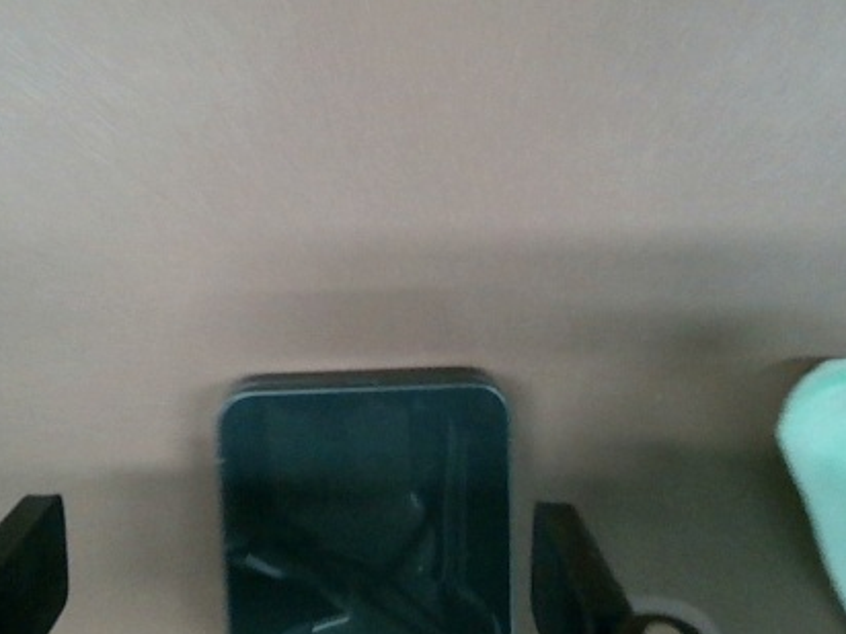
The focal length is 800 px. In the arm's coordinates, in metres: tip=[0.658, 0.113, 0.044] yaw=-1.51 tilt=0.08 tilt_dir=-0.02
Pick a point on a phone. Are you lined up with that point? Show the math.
Phone: pixel (368, 532)
Going straight down, the gripper lands at: (313, 463)
Error right in the image ≈ 0.014 m
Error up in the image ≈ -0.019 m
Image right, in the arm's axes = (cos(yaw), sin(yaw)) = (cos(-1.51), sin(-1.51)) = (0.061, -0.998)
Image up, in the arm's axes = (-sin(yaw), cos(yaw)) = (0.998, 0.061)
Move = error right × image right + error up × image up = 0.014 × (0.061, -0.998) + (-0.019) × (0.998, 0.061) = (-0.018, -0.015) m
New position = tip + move = (0.658, 0.113) + (-0.018, -0.015) = (0.640, 0.098) m
Length of the move = √((-0.018)² + (-0.015)²) = 0.023 m
Lined up (within 0.02 m)? 0.023 ≥ 0.02, so no
